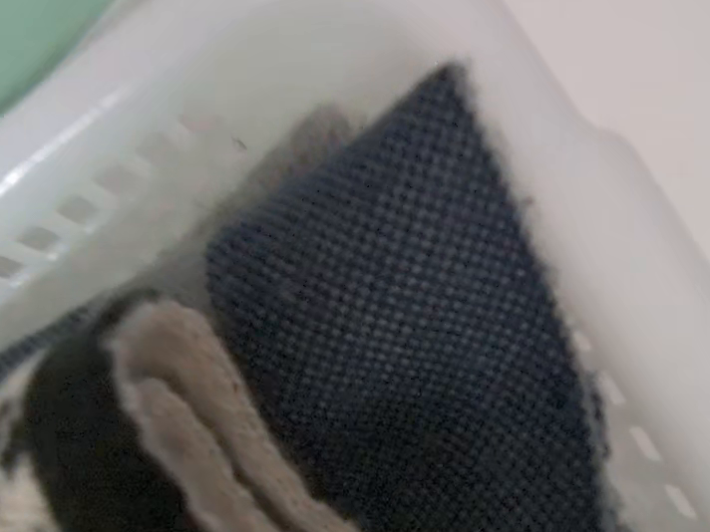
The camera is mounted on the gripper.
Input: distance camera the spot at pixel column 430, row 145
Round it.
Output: 0.11 metres.
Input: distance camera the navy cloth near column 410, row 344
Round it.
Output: 0.11 metres.
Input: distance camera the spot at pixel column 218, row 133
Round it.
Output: 0.14 metres.
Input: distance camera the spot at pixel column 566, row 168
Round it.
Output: 0.11 metres.
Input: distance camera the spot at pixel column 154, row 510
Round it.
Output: 0.09 metres.
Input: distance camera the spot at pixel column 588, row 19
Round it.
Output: 0.22 metres.
